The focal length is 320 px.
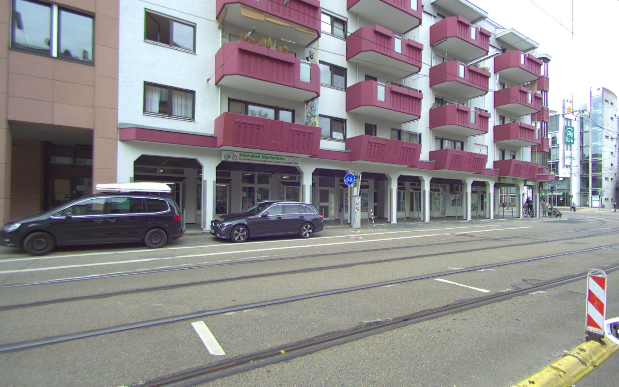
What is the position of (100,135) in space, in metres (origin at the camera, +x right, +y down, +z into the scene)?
(-7.71, -2.10, 11.59)

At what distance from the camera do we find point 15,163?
1329 centimetres

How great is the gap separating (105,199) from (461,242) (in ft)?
38.1

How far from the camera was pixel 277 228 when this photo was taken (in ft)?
40.9

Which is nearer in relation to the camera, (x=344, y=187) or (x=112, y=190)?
(x=112, y=190)

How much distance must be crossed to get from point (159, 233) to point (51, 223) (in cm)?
280

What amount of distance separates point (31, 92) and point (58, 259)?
20.9 ft

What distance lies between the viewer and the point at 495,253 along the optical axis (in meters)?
8.61

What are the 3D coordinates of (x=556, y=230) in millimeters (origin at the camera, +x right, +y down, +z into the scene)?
(11599, 1591, 15047)

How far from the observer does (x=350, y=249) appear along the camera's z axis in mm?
9083

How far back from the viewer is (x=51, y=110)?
10824mm

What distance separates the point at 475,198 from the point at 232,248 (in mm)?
28911

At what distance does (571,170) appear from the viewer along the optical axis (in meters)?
72.6

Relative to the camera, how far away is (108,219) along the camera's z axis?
31.4ft

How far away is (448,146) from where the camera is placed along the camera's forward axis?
2062cm

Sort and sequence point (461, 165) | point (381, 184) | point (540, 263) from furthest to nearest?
point (381, 184) > point (461, 165) > point (540, 263)

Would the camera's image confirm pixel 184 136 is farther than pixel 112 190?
Yes

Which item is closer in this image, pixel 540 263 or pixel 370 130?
pixel 540 263

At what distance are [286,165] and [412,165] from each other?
8.73 m

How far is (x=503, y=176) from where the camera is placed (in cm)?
2716

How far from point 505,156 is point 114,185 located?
95.3 ft

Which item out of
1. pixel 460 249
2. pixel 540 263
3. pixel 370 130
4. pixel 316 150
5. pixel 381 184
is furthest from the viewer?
pixel 381 184

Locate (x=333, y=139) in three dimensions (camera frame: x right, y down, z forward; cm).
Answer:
(120, -296, 1740)
